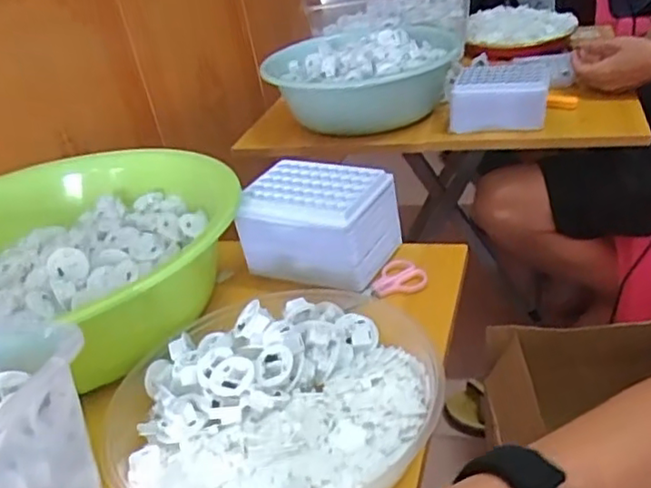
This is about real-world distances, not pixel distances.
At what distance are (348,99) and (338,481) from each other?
1.973 feet

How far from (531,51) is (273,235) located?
30.20 inches

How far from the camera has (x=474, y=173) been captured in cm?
109.1

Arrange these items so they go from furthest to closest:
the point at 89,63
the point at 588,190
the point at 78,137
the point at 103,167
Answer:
the point at 78,137
the point at 89,63
the point at 588,190
the point at 103,167

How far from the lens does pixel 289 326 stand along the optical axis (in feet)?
1.648

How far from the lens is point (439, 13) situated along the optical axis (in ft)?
3.733

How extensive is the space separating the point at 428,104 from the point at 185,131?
0.558 meters

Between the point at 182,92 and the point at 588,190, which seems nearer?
the point at 588,190

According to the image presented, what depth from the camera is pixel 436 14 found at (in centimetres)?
113.6

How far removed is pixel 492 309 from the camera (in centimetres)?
114.6

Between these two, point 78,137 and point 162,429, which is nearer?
point 162,429

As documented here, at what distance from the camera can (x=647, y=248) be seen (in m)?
0.949

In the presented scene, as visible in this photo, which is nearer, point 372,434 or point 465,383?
point 372,434

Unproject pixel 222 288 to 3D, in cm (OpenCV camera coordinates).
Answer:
(-10.1, 4.5, 64.0)

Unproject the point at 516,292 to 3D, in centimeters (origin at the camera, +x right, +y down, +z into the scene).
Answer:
(35.9, 9.1, 116.6)

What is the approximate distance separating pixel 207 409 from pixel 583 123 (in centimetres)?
68.2

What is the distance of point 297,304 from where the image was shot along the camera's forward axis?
1.658 ft

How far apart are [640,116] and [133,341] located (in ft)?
2.443

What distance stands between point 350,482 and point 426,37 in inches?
31.45

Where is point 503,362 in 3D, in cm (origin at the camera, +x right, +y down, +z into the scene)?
(25.3, 16.9, 87.9)

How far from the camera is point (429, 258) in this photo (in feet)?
2.061

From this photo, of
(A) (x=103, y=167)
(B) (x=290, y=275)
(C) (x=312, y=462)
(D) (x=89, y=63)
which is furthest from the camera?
(D) (x=89, y=63)

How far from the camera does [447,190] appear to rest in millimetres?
1123
